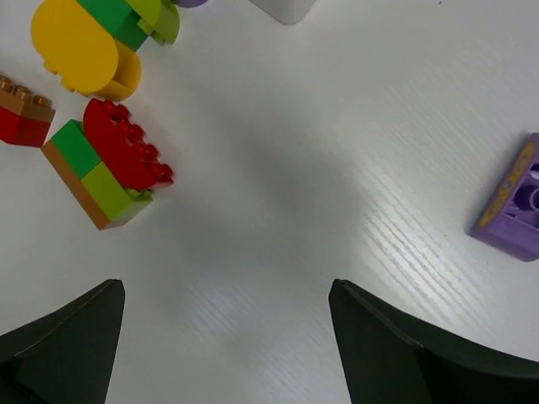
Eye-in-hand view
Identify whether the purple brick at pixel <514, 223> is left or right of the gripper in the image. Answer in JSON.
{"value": "right"}
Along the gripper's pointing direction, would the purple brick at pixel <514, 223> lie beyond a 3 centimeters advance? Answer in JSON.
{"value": true}
